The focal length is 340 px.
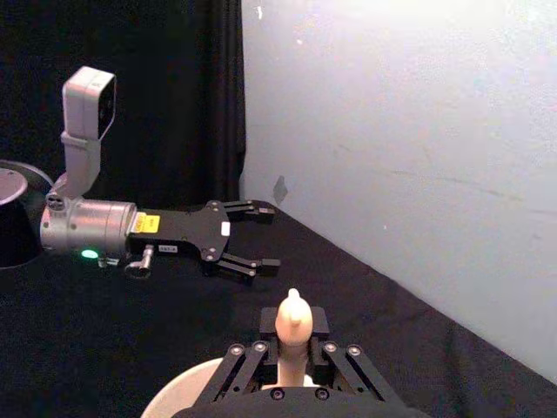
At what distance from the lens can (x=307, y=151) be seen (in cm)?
71.0

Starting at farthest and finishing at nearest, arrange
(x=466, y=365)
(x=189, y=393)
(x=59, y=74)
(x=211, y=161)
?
(x=211, y=161) → (x=59, y=74) → (x=466, y=365) → (x=189, y=393)

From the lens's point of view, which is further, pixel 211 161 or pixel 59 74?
pixel 211 161

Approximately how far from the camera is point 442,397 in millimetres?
328

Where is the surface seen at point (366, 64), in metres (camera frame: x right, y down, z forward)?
(0.142, -0.227, 0.537)

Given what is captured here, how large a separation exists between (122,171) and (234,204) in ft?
2.07

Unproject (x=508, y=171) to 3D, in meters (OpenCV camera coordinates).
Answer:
(0.256, -0.041, 0.375)

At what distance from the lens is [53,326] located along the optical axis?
39.8 centimetres

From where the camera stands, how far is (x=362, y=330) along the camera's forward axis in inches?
16.45

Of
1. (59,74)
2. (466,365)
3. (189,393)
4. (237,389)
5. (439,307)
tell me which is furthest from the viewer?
(59,74)

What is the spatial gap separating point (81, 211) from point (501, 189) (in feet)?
1.46

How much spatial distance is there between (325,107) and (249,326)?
41.9 cm

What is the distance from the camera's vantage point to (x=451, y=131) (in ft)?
1.40

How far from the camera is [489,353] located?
386mm

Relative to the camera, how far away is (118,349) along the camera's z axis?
0.37 m

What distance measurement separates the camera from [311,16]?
0.64 m

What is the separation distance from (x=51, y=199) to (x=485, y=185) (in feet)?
1.50

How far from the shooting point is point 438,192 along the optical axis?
0.46 m

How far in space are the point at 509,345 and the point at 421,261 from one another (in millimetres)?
142

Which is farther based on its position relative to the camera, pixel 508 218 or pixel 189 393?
pixel 508 218

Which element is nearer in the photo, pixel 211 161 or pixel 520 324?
pixel 520 324

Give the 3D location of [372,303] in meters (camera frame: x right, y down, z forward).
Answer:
(0.132, 0.130, 0.472)

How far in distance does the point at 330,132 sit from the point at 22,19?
26.89 inches
